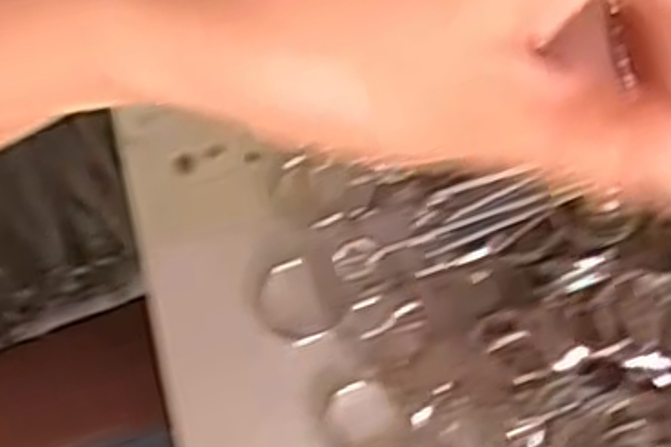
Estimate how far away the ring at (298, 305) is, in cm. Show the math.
Endpoints: (269, 266), (317, 341)
True span ≈ 2.5 cm
Span in pixels = √((317 - 269)² + (341 - 266)²) = 89 px
Focal length ≈ 1170 px
Distance from the camera = focal length × true span / span in pixels = 1170 × 2.5 / 89 = 32.9 cm
